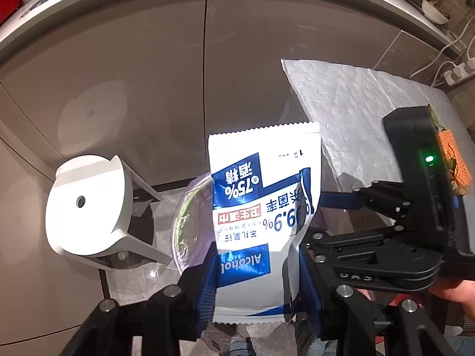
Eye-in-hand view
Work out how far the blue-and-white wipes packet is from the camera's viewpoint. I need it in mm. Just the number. 111
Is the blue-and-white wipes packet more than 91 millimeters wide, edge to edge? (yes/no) no
